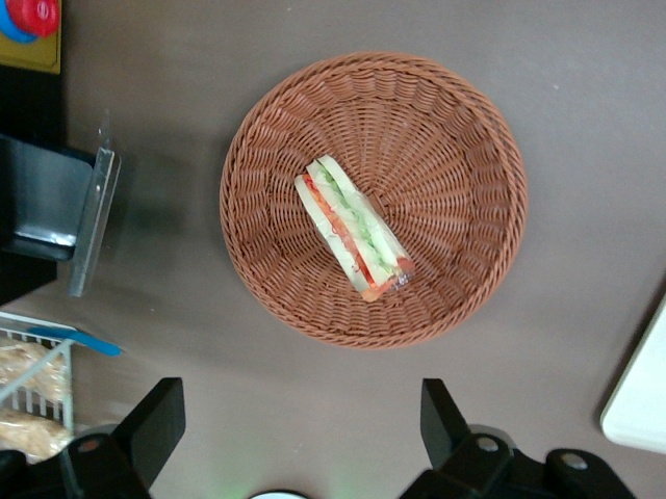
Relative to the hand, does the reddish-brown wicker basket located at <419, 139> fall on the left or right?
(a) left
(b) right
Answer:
b
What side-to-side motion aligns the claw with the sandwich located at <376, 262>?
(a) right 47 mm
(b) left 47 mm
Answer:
a
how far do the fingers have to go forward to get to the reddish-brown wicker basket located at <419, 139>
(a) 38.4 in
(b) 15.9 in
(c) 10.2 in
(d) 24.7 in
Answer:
c
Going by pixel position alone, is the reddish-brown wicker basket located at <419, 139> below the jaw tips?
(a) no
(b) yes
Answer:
a
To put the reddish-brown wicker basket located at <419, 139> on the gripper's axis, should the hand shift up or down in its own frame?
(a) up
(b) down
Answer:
a
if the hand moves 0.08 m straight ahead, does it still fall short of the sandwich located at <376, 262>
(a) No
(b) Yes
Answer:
b
